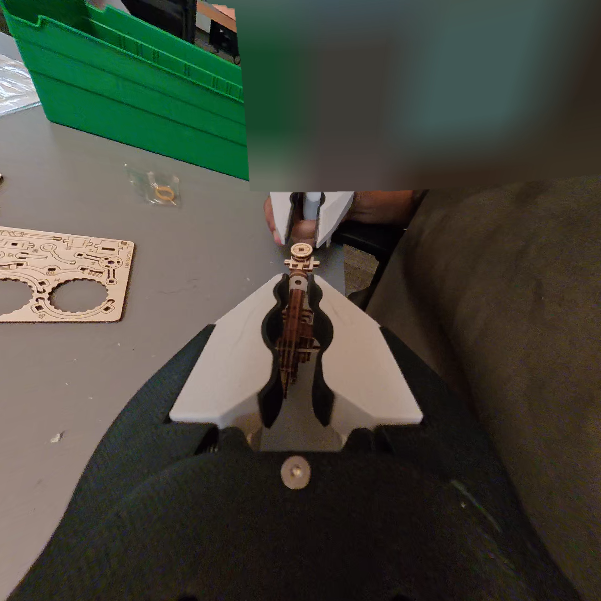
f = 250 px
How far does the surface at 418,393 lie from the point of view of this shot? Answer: Approximately 70 mm.
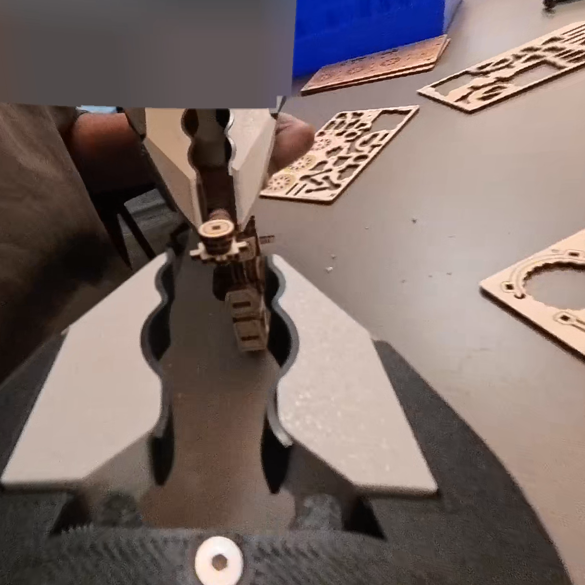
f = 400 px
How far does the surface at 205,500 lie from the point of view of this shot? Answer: Approximately 178 mm.
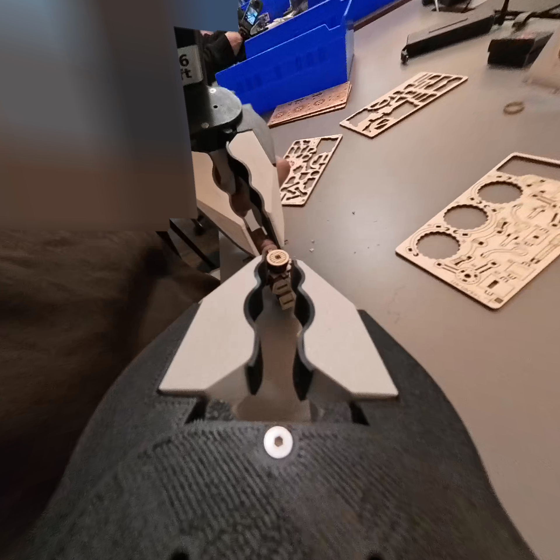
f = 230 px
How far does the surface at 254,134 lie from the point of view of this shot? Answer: Approximately 184 mm.
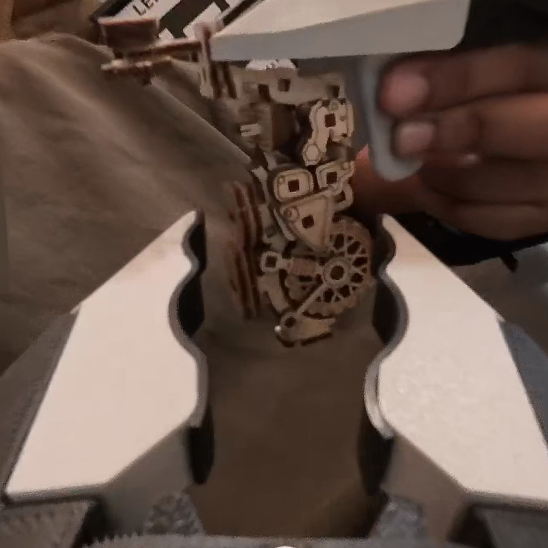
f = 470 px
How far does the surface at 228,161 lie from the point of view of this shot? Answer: Approximately 298 mm.
